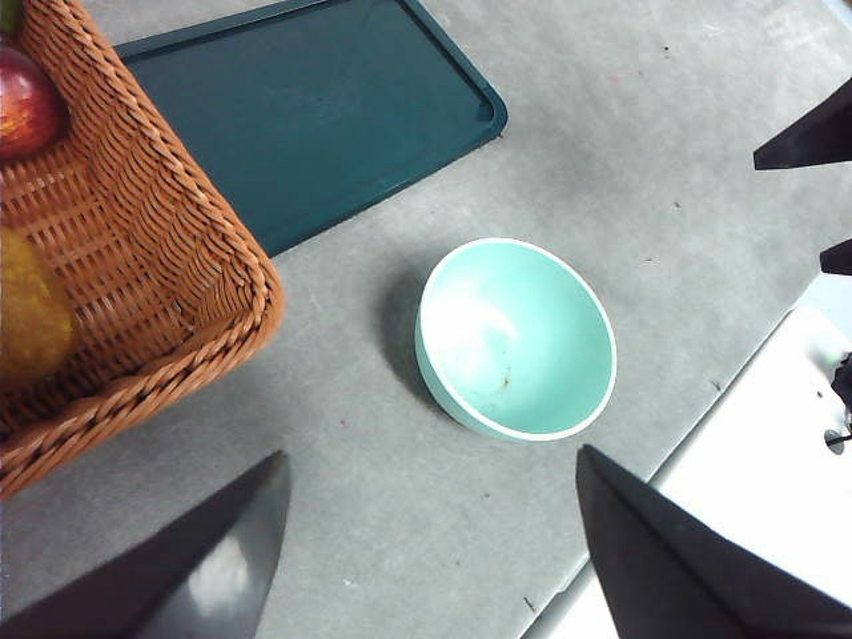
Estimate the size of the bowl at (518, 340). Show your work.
Physical span ~ 11.6 cm
Opposite edges: (515, 240), (515, 439)
Apparent span = 439 - 240 = 199 px
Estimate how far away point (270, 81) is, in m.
0.41
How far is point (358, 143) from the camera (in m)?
0.41
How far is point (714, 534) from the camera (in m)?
0.09
